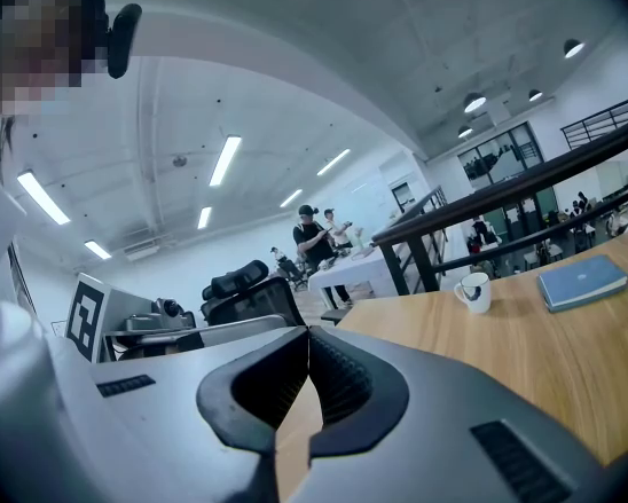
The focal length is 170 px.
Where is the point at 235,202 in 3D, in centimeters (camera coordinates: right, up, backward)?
(-262.4, 162.5, -534.2)

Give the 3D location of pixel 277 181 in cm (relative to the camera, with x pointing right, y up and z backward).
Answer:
(-122.2, 235.1, -549.3)

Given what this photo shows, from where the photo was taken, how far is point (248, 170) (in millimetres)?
4148

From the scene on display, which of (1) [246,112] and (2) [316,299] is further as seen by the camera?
(2) [316,299]

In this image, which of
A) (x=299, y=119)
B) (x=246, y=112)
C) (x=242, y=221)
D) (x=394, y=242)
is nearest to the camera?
(x=394, y=242)

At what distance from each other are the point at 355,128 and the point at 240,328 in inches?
217.26

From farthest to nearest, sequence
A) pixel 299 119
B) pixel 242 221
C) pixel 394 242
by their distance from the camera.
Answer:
1. pixel 242 221
2. pixel 299 119
3. pixel 394 242

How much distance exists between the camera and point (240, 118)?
2.480 meters

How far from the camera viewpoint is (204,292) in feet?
7.190

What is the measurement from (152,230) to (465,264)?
6.295 meters

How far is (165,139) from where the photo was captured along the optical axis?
1983mm

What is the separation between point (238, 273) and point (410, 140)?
12.957 ft

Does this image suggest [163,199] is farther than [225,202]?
No

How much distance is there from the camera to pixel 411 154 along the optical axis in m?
3.999

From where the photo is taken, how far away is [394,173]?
4.781 meters

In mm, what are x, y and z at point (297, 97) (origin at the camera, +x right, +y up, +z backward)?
(-311, 2877, -2560)

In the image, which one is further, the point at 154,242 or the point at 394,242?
the point at 154,242

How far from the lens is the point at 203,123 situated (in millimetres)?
2155

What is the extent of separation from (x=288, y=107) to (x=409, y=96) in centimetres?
262.0

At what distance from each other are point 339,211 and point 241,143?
11.429 ft

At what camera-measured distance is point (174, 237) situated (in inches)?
169.37

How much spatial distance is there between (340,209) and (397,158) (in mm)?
2320

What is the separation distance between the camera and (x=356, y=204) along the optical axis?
516.3 centimetres
